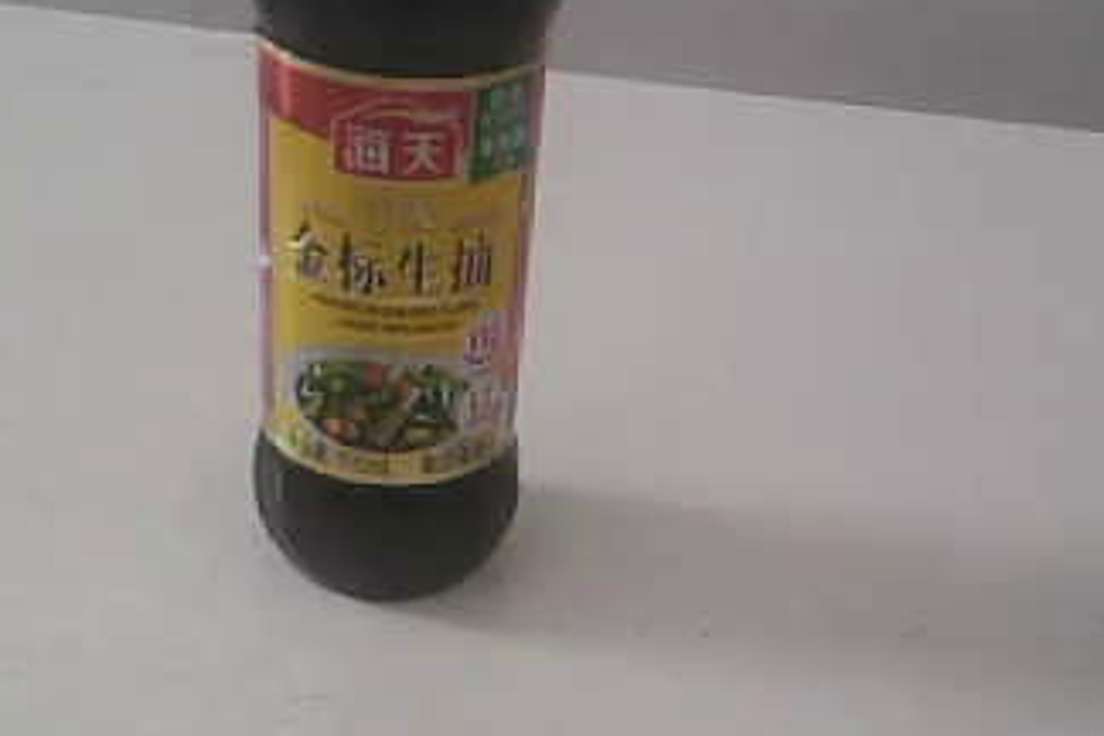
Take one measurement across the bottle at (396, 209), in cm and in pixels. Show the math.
Real span ≈ 5.5 cm
Endpoints: (264, 209), (529, 209)
Span in pixels = 529 - 264 = 265 px
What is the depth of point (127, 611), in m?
0.40
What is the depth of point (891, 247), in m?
0.58
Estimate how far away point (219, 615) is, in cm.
40.0
